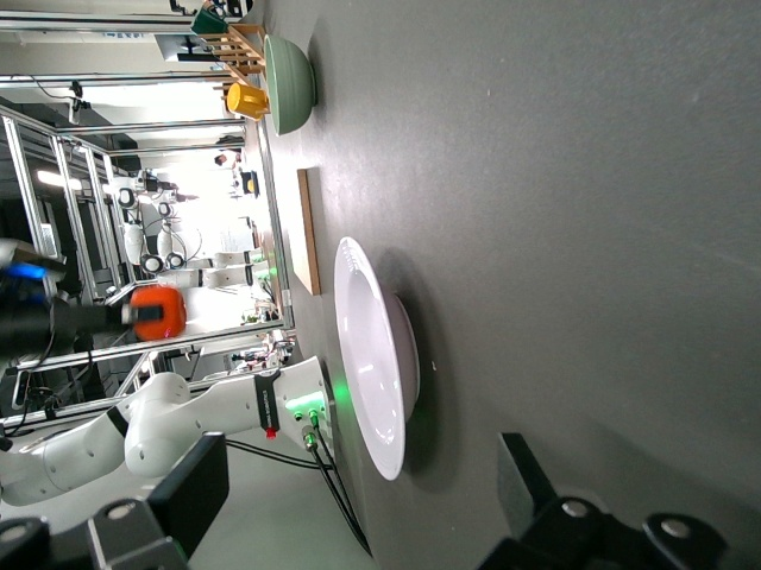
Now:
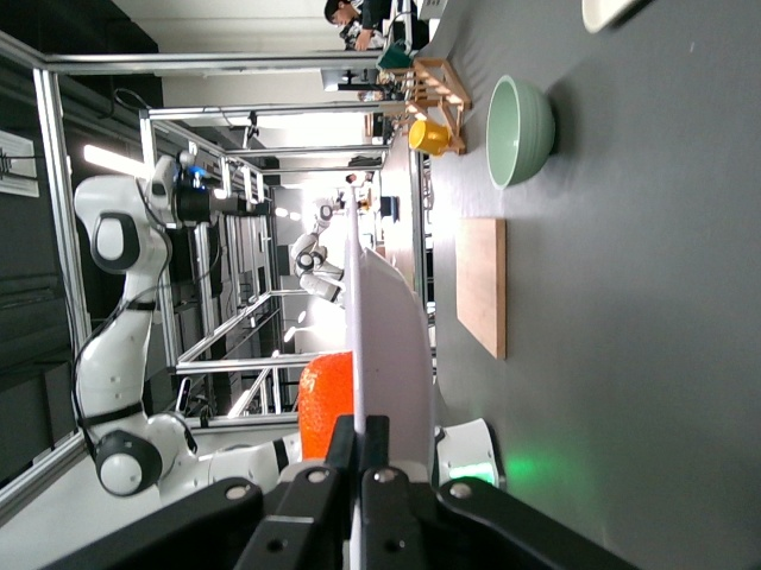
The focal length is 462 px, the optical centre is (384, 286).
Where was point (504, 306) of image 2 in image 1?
[314, 248]
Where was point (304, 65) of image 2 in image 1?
[121, 30]
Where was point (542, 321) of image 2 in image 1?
[330, 251]
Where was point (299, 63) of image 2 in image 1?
[114, 27]
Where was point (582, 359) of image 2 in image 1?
hidden
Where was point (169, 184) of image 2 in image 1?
out of view
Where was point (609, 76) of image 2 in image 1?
[328, 32]
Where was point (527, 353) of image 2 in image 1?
[328, 283]
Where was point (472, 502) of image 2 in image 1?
on the gripper
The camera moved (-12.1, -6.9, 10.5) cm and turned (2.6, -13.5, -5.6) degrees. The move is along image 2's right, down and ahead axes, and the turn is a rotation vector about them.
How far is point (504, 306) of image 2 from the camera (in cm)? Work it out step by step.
In image 1: (314, 248)
Lens distortion: small
With the camera's turn undone = (314, 248) rotated by (-2.6, 13.5, 5.6) degrees = (426, 268)
Shift in x = 426 - 504 = -78 px
Pixels from centre = 426 - 384 = 42 px
Depth = (focal length * move right - pixels from centre * move ahead) / shift = (462 * (-12.1) - 42 * 10.5) / (-78) = (-5590.2 - 441) / (-78) = -6031.2 / (-78) = 77.3 cm
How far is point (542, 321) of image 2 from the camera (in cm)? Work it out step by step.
In image 1: (330, 251)
Lens distortion: small
With the camera's turn undone = (330, 251) rotated by (-2.6, 13.5, 5.6) degrees = (442, 272)
Shift in x = 442 - 542 = -100 px
Pixels from centre = 442 - 384 = 58 px
Depth = (focal length * move right - pixels from centre * move ahead) / shift = (462 * (-12.1) - 58 * 10.5) / (-100) = (-5590.2 - 609) / (-100) = -6199.2 / (-100) = 62.0 cm
